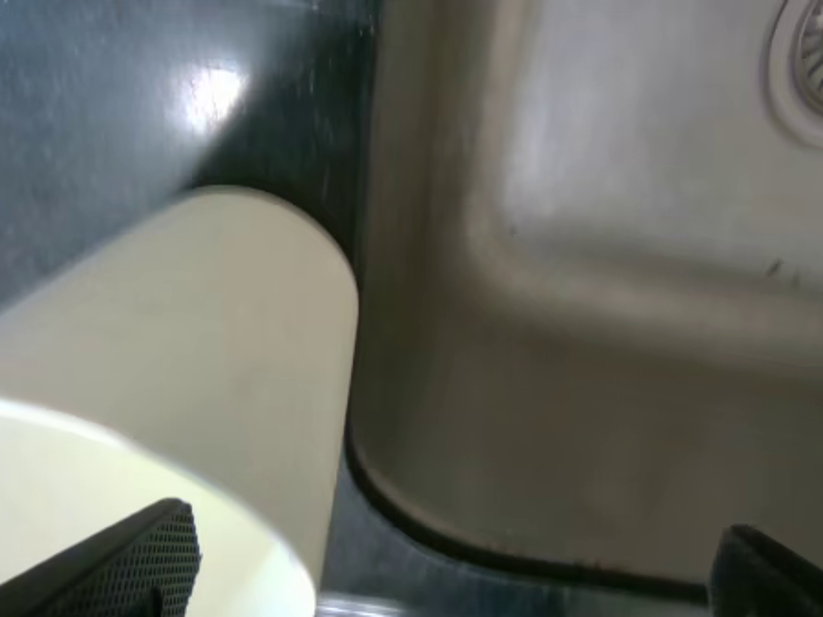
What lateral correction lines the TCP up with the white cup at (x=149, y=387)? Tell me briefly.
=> Probably 4.4 cm to the left.
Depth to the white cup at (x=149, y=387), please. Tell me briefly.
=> Maybe 8.6 cm.
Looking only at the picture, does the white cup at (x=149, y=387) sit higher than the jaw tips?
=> Yes.
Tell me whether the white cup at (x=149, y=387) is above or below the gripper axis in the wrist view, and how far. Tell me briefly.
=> 2.9 cm up.
